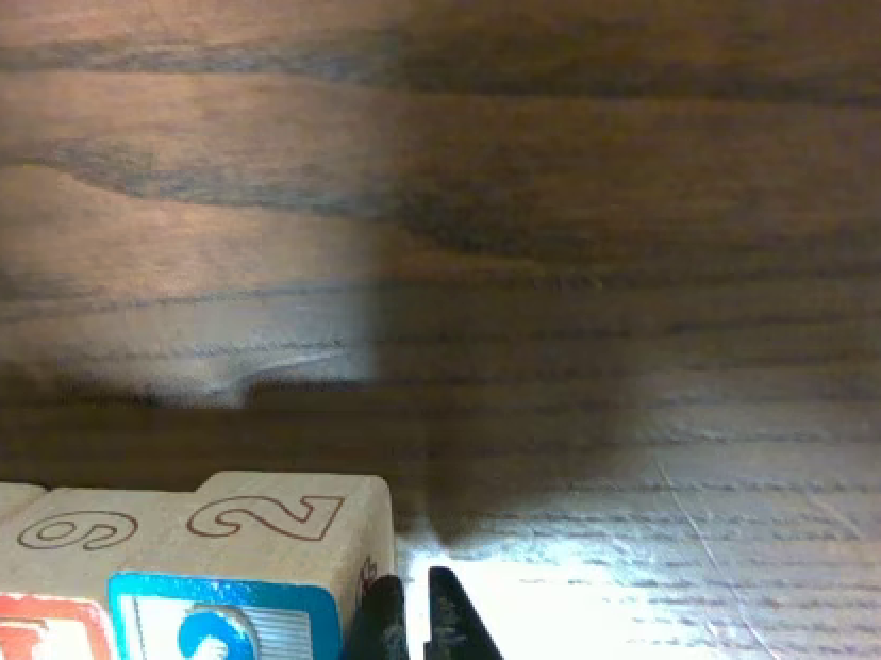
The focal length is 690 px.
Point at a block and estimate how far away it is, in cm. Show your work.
Location: (235, 597)
Edge pixels: (114, 621), (352, 616)
Apparent span = sqrt((352 - 114)^2 + (621 - 616)^2) = 238 px
True span: about 3.0 cm
Depth = focal length * true span / apparent span = 690 * 3.0 / 238 = 8.7 cm
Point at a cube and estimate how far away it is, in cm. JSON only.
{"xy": [11, 614], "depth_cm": 8.8}
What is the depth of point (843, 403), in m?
0.089
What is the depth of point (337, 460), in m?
0.106
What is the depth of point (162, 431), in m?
0.111
